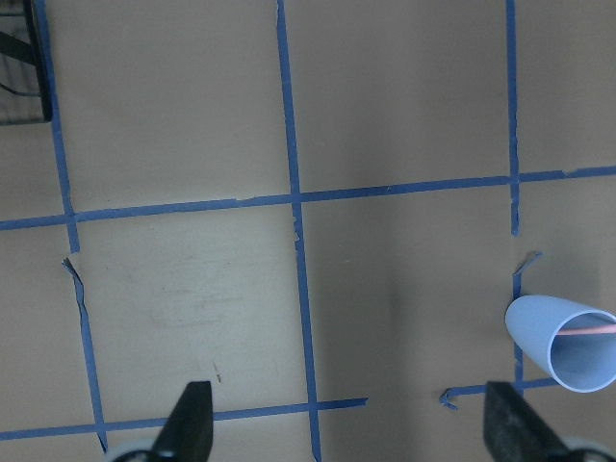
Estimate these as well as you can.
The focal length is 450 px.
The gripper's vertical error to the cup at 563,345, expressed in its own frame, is 98 millimetres down.
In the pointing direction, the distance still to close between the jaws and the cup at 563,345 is 308 millimetres.
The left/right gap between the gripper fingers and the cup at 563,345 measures 255 millimetres to the right.
